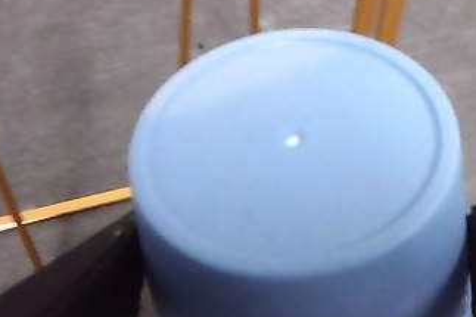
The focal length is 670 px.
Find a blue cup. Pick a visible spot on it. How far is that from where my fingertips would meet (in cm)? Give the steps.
Where the fingertips would meet: at (305, 231), depth ≈ 13.3 cm
Blue cup: at (296, 155), depth ≈ 10.6 cm
Forward = object depth - fingertip depth = 10.6 - 13.3 = -2.7 cm
Right of the fingertips ≈ -0.1 cm
Down from the fingertips ≈ -1.8 cm
Straight-line distance = √(forward² + right² + down²) = √((-2.7)² + (-0.1)² + (-1.8)²) = 3.2 cm
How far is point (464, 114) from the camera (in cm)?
34.7
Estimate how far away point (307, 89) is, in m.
0.117
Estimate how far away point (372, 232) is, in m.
0.097
